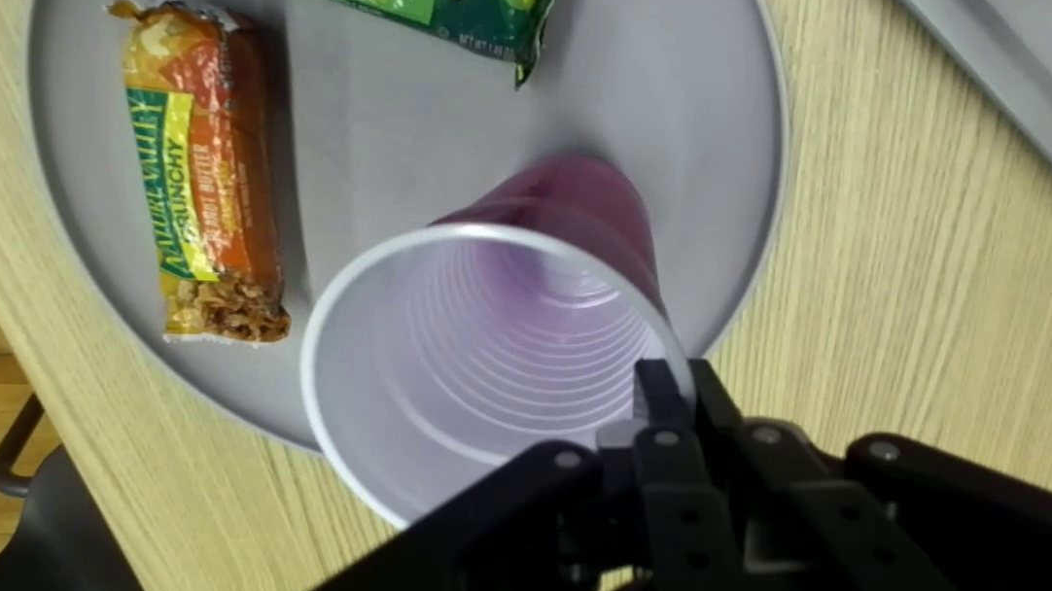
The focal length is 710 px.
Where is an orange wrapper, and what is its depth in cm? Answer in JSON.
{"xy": [192, 63], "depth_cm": 21.8}
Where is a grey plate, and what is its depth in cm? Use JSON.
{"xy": [408, 128], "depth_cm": 25.7}
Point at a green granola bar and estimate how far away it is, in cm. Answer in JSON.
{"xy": [490, 19], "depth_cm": 21.4}
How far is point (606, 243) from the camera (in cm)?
15.5
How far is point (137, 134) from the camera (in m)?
0.230
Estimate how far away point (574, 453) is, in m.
0.122
